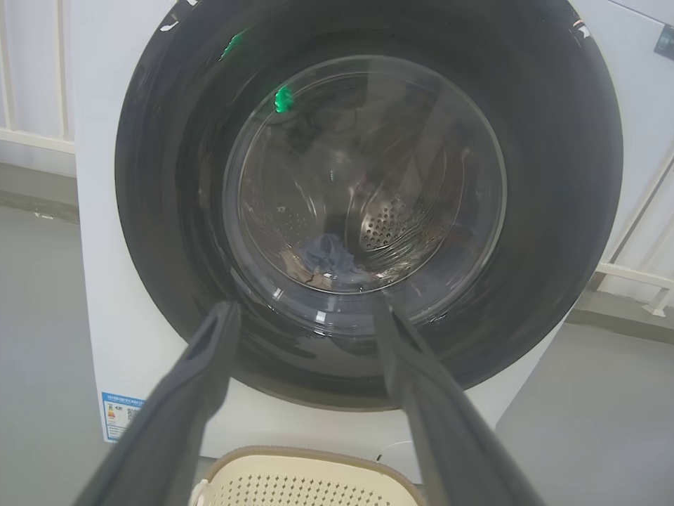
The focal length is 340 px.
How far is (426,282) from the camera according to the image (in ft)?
1.35

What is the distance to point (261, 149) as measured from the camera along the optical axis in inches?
13.53

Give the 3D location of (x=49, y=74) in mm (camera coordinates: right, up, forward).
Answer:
(-871, 546, 979)

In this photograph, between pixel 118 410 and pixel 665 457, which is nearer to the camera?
pixel 118 410

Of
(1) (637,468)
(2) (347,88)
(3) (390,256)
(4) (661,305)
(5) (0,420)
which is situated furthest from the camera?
(4) (661,305)

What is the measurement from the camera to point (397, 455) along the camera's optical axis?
0.53m

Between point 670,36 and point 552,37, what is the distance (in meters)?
0.15

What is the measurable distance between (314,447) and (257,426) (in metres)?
0.10

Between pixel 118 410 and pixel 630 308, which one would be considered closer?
pixel 118 410

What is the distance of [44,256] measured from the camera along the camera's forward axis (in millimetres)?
885

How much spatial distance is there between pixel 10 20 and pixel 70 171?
0.47 metres

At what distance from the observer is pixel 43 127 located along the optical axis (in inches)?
41.16

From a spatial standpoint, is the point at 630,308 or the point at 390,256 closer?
the point at 390,256

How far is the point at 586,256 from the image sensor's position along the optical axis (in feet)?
1.14

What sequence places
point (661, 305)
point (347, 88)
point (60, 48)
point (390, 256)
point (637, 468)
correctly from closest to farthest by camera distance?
point (347, 88) → point (390, 256) → point (637, 468) → point (60, 48) → point (661, 305)

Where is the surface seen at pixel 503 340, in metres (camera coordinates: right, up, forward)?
(0.188, -0.100, 0.390)

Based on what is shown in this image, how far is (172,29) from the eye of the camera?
0.877ft

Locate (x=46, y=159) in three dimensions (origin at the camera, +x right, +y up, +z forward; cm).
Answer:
(-103.1, 33.6, 114.7)

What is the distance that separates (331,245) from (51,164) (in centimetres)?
130.6

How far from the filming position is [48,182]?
1118mm

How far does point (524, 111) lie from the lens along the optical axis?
12.17 inches

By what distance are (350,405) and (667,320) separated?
68.81 inches

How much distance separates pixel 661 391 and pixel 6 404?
5.595 ft
